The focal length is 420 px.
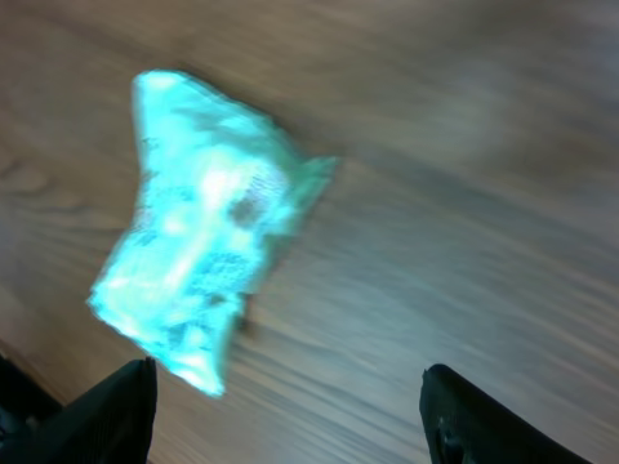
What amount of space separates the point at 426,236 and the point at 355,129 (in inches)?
1.78

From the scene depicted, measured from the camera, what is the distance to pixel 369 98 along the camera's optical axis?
0.142 metres

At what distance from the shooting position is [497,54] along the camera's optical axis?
122 mm

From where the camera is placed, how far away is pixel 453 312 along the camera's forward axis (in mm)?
155

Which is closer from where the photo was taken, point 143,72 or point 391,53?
point 391,53

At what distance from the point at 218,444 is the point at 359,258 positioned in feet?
0.536

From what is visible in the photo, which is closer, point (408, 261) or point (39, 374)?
point (408, 261)

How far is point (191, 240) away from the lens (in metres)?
0.167

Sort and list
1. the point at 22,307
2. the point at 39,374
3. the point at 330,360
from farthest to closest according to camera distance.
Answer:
the point at 39,374
the point at 22,307
the point at 330,360

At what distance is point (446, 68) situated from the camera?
0.129 m

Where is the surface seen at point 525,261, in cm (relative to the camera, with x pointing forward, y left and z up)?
(13.8, -7.0, -0.9)

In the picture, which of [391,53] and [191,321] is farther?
[191,321]

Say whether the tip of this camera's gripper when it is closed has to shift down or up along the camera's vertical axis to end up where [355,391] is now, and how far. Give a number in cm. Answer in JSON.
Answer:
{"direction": "down", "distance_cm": 3.7}

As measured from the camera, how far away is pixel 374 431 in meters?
0.191

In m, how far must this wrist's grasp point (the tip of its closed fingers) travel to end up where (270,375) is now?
0.121

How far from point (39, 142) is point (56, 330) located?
14.1cm

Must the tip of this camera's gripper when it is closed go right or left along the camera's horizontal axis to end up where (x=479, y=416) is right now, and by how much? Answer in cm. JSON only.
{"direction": "right", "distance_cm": 3.2}

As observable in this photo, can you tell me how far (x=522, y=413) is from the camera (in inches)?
6.18

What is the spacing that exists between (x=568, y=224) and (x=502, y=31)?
6.0cm

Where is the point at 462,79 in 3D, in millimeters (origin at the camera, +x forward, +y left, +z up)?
(128, -46, 46)

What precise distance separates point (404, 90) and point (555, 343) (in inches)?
3.86

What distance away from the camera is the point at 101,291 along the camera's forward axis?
19.6 centimetres

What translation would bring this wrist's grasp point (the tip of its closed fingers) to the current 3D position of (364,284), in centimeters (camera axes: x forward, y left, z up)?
(7.2, -2.6, 1.4)

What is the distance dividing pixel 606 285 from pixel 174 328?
161mm

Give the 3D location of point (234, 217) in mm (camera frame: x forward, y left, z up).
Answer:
(158, 29, 6)

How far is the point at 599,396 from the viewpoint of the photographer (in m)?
0.143

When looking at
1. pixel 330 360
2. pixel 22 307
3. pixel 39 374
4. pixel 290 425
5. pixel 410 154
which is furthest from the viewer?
pixel 39 374
